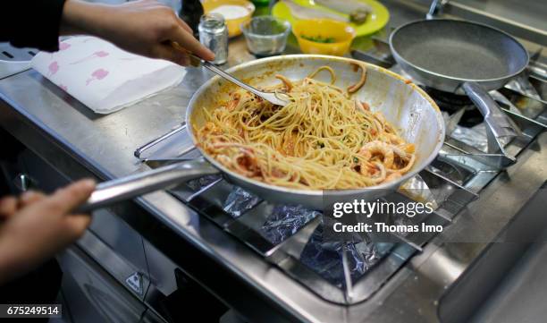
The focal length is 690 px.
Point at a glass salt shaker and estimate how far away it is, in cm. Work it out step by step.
Location: (214, 36)
Edge pixels: (208, 13), (222, 63)
Size in pixels = √((222 − 208)² + (63 − 13)²) = 52 px
True size ≈ 9.0 cm
Distance from the camera = focal length × true size ÷ size in pixels = 690 × 9.0 ÷ 52 = 119.4 cm
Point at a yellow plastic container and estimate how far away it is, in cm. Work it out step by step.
Location: (323, 33)
Edge pixels: (293, 32), (352, 39)
Size in pixels = √((352 − 293)² + (39 − 32)²) = 59 px
True size ≈ 11.1 cm
Distance from the camera = focal length × true size ÷ size in pixels = 690 × 11.1 ÷ 59 = 129.8 cm
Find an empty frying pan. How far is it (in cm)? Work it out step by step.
Location: (463, 63)
Edge pixels: (399, 28), (518, 130)
Size in pixels = √((518 − 399)² + (130 − 28)²) = 157 px
True size ≈ 27.7 cm
Distance from the camera = focal length × true size ÷ size in pixels = 690 × 27.7 ÷ 157 = 121.7 cm
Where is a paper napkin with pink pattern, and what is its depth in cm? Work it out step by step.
Location: (105, 73)
Edge pixels: (31, 63), (178, 82)
Size in pixels = √((178 − 31)² + (82 − 63)²) = 148 px
True size ≈ 25.2 cm
Distance from the camera = focal length × true size ÷ size in pixels = 690 × 25.2 ÷ 148 = 117.5 cm
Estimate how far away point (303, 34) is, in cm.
128.3
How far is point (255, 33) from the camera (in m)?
1.287
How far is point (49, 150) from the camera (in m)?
1.105
